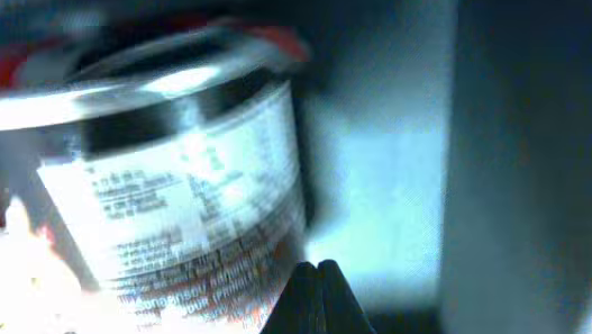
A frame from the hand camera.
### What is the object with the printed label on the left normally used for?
It looks like a can, which is normally used to store food or drink.

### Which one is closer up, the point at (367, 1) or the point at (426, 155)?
point at (367, 1)

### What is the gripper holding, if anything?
Nothing that can be seen

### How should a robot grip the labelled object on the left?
Firmly around its sides, without crushing it

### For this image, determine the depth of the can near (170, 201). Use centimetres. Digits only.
8.7

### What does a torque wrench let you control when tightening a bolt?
How much twisting force is applied

